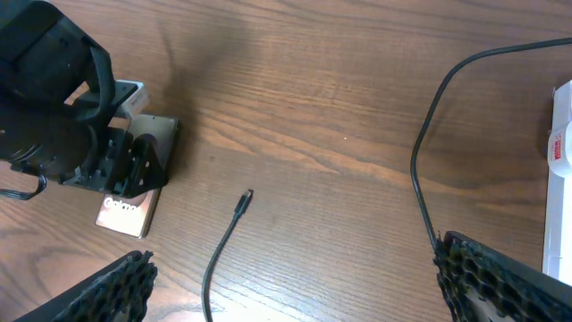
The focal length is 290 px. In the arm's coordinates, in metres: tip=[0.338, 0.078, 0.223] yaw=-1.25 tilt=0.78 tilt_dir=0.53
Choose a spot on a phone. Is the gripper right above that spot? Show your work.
Phone: at (126, 214)
Where the gripper would land: (328, 260)
Gap right in the picture: about -0.250 m
Gap up in the picture: about 0.054 m
Picture right, in the arm's axes = (cos(yaw), sin(yaw)) = (cos(-1.25), sin(-1.25)) = (0.315, -0.949)
Picture up, in the arm's axes = (-sin(yaw), cos(yaw)) = (0.949, 0.315)
Move = gap right * picture right + gap up * picture up = -0.250 * (0.315, -0.949) + 0.054 * (0.949, 0.315) = (-0.028, 0.254) m
New position = tip + move = (0.338, 0.078) + (-0.028, 0.254) = (0.310, 0.332) m
Length of the move = sqrt((-0.028)^2 + 0.254^2) = 0.256 m
Lined up (within 0.02 m)? 0.256 >= 0.02, so no
